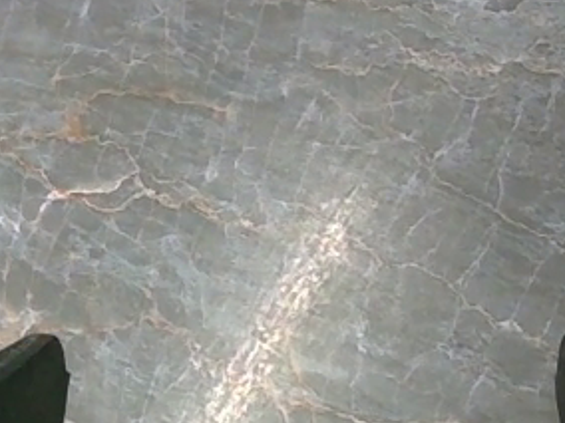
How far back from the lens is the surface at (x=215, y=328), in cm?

31.6 cm.

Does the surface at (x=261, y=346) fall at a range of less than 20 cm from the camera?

Nope.

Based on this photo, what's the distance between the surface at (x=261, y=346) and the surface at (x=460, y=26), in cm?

13.4 cm.

